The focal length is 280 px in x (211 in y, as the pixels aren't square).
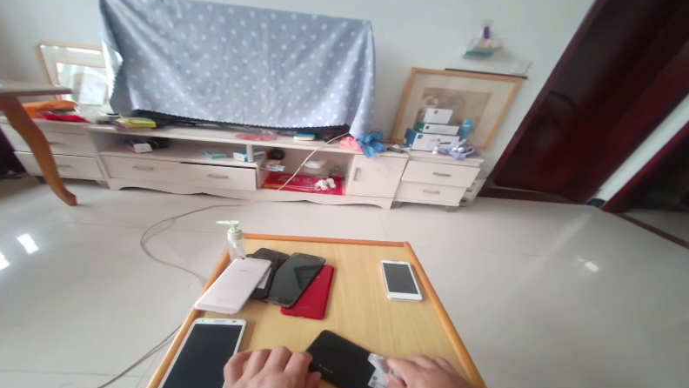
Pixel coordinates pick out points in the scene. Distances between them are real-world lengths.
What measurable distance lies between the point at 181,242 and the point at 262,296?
5.095 feet

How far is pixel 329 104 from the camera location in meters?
1.67

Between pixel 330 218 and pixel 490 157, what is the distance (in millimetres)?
1382

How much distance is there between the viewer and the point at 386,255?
0.64 metres

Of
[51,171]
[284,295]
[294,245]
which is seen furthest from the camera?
[51,171]

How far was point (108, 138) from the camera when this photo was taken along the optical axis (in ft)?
5.57

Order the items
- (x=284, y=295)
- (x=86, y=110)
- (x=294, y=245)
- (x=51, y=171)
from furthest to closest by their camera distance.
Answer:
(x=86, y=110) > (x=51, y=171) > (x=294, y=245) > (x=284, y=295)

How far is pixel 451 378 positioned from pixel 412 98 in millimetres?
2041

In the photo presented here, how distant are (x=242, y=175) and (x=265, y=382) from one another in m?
1.60

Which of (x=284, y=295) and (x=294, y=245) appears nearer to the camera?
(x=284, y=295)

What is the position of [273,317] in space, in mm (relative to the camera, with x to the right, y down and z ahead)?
(-116, 270, 426)

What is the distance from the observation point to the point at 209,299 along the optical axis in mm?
422

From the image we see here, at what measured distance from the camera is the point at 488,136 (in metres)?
2.15

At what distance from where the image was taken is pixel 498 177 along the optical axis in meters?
2.39

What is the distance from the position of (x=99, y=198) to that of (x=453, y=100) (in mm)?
2622

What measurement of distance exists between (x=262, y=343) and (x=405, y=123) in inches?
77.08

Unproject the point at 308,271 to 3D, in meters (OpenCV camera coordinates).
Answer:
(-0.072, 0.204, 0.527)

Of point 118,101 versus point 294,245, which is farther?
point 118,101

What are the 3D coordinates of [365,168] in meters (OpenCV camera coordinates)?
(0.125, -0.203, 1.720)

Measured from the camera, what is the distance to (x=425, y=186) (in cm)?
188.8

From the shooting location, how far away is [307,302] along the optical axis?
0.46m

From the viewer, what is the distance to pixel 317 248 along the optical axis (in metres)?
0.63
